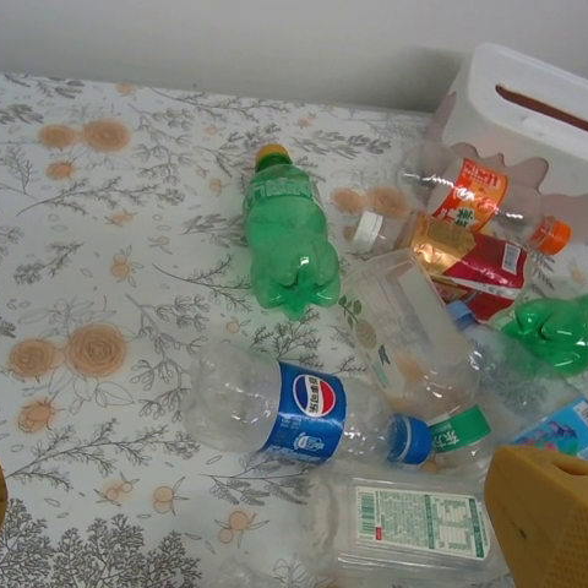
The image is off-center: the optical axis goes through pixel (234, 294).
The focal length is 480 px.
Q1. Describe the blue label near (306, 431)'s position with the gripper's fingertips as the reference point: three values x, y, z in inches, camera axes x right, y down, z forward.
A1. [1.5, 1.7, 7.0]

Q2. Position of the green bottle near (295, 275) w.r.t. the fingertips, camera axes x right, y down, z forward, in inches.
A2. [1.5, -1.9, 8.8]

